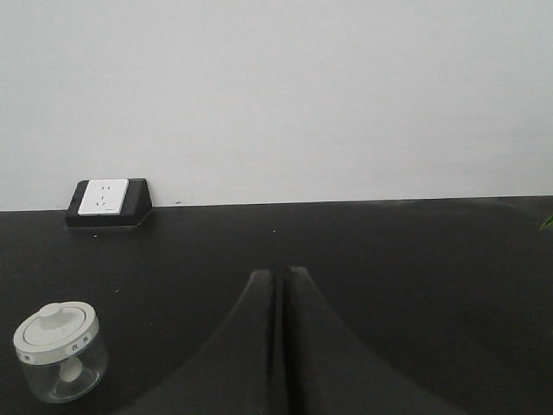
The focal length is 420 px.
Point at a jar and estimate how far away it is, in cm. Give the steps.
Pixel: (58, 343)
Opposite edges: (46, 305), (77, 397)
Size in the image = √((77 - 46)² + (397 - 305)²) = 97 px
Real size ≈ 10.3 cm
Depth = focal length × real size / size in the image = 420 × 10.3 / 97 = 44.6 cm
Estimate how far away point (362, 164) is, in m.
0.86
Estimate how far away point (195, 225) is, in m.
0.83
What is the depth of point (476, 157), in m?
0.84
